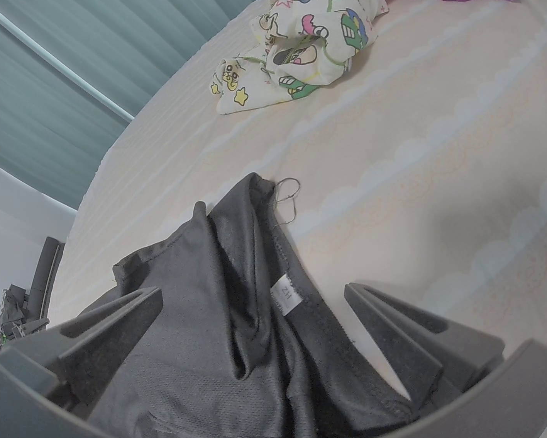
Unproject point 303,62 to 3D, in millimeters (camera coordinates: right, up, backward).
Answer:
(33, 146, -156)

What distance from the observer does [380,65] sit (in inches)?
5.67

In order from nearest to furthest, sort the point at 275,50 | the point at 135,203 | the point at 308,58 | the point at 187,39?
the point at 308,58 → the point at 275,50 → the point at 135,203 → the point at 187,39

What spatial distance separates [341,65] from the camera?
0.140 m

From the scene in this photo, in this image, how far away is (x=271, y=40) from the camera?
16.5cm

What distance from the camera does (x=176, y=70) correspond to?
42.01 inches

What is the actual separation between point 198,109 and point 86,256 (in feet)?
1.616

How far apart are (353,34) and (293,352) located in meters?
0.238

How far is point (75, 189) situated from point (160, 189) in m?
2.319

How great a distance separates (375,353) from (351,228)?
0.225 feet

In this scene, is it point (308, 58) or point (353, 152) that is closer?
point (353, 152)

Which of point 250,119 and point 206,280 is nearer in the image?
point 206,280

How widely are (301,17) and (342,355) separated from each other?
0.246 metres

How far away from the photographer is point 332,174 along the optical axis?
0.136m

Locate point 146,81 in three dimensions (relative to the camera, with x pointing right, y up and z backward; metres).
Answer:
(-0.904, 0.972, -1.048)

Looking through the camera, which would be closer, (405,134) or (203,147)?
(405,134)

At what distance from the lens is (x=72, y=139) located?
1.117 meters

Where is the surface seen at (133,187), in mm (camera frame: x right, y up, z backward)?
(-298, 61, -361)

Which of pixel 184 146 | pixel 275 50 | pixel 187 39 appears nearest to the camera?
pixel 275 50

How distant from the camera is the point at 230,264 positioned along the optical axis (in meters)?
0.141

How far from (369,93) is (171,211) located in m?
0.247

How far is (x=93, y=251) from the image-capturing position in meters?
0.377

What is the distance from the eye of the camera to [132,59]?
88.4 centimetres
